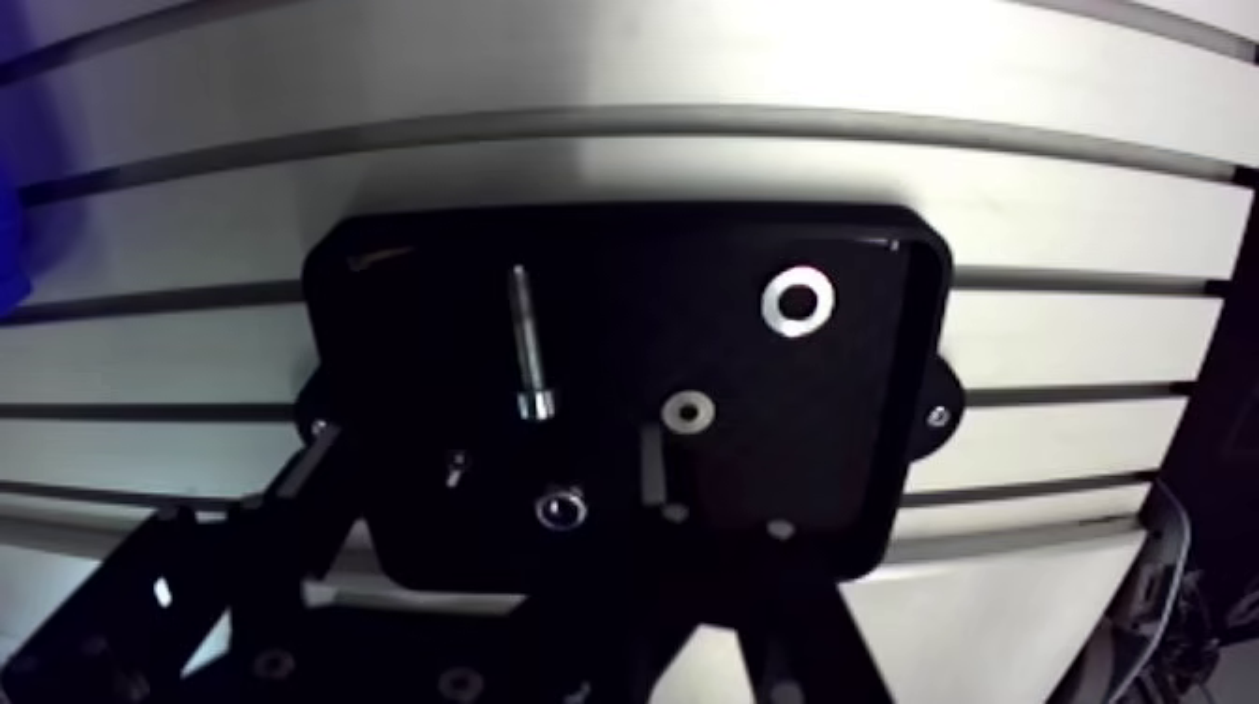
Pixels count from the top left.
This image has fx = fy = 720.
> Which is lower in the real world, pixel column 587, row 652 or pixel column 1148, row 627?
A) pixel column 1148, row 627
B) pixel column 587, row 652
A
